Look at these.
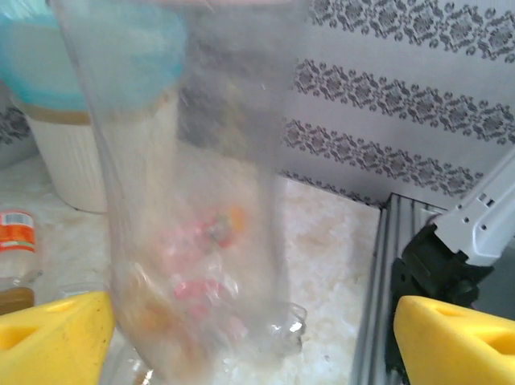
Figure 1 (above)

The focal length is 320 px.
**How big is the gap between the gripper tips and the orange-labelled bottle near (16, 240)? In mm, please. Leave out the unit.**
445

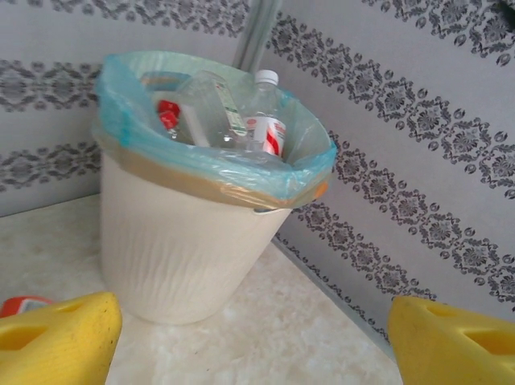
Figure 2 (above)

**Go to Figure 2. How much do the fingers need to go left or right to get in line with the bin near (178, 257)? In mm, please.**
left: 82

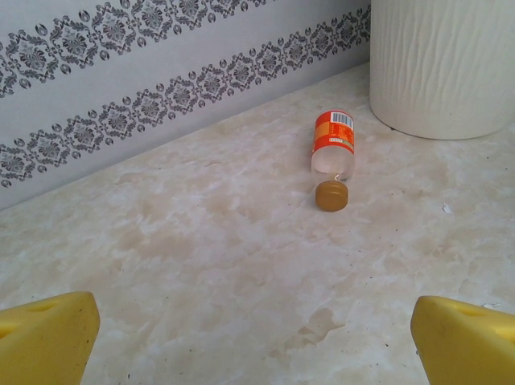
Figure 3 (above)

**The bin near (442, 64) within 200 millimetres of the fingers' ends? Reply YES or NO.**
NO.

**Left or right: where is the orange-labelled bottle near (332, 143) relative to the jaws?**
right

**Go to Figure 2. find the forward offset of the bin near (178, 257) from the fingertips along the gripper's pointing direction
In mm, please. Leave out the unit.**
206

